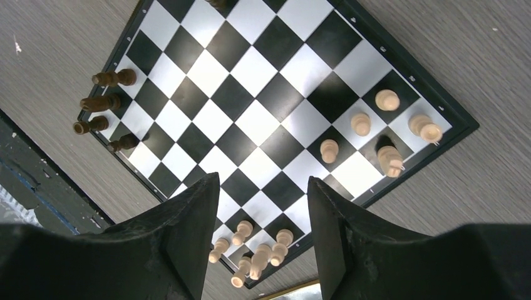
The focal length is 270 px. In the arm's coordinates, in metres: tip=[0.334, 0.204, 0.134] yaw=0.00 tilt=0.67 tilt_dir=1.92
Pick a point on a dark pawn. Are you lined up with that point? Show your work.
Dark pawn: at (98, 124)
Spot straight below the gripper: (294, 141)
Gap right in the image ≈ -0.213 m
Gap up in the image ≈ 0.007 m
Image right, in the arm's axes = (cos(yaw), sin(yaw)) = (cos(0.00), sin(0.00)) = (1.000, 0.000)
Image up, in the arm's axes = (-sin(yaw), cos(yaw)) = (0.000, 1.000)
Move = gap right × image right + gap up × image up = -0.213 × (1.000, 0.000) + 0.007 × (0.000, 1.000) = (-0.213, 0.007) m
Target = tip + move = (0.334, 0.204) + (-0.213, 0.007) = (0.121, 0.211) m
Distance to move = √((-0.213)² + 0.007²) = 0.213 m
Lined up (within 0.02 m)? 0.213 ≥ 0.02, so no
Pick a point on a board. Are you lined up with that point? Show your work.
Board: at (260, 71)
Spot straight below the gripper: (294, 141)
Gap right in the image ≈ -0.030 m
Gap up in the image ≈ 0.061 m
Image right, in the arm's axes = (cos(yaw), sin(yaw)) = (cos(0.00), sin(0.00)) = (1.000, 0.000)
Image up, in the arm's axes = (-sin(yaw), cos(yaw)) = (0.000, 1.000)
Move = gap right × image right + gap up × image up = -0.030 × (1.000, 0.000) + 0.061 × (0.000, 1.000) = (-0.030, 0.061) m
Target = tip + move = (0.334, 0.204) + (-0.030, 0.061) = (0.304, 0.265) m
Distance to move = √((-0.030)² + 0.061²) = 0.068 m
Lined up (within 0.02 m)? 0.068 ≥ 0.02, so no
